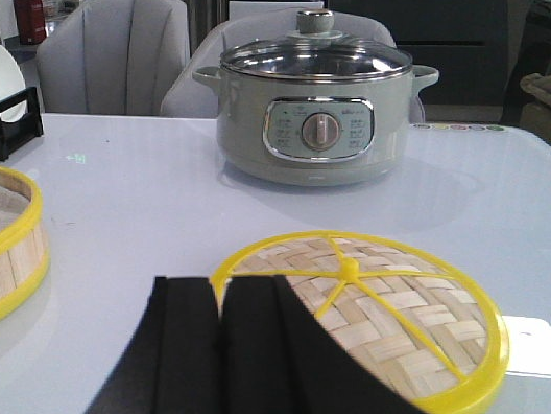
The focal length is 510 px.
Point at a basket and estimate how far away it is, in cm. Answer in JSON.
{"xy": [413, 319], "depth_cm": 34.8}
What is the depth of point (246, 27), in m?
1.019
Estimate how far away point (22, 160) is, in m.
0.712
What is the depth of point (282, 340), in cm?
9.6
